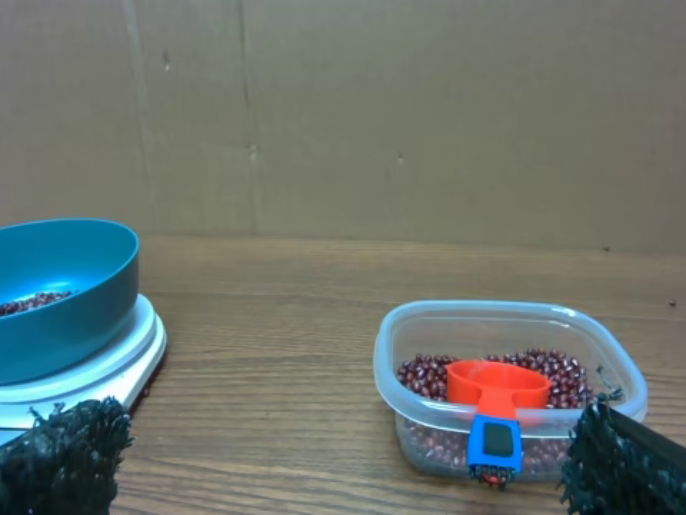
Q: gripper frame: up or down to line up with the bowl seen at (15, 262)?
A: Down
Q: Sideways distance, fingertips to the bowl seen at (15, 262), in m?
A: Left: 0.297 m
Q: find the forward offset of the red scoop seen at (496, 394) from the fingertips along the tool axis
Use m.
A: 0.136 m
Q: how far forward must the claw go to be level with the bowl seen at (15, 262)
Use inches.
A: 11.4 in
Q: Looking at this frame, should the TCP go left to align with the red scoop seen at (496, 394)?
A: Nope
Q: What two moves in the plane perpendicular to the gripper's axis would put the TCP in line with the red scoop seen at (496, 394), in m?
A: Right: 0.081 m / down: 0.110 m
